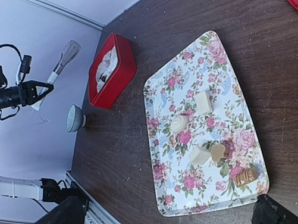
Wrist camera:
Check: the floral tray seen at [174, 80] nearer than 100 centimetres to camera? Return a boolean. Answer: True
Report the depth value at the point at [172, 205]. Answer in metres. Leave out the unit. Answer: 0.336
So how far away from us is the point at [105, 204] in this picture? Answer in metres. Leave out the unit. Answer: 0.534
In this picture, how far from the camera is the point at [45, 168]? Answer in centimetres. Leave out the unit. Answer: 80.1
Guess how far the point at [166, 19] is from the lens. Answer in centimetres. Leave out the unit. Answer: 48.8
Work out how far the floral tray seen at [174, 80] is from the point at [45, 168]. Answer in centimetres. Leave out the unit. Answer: 72.3
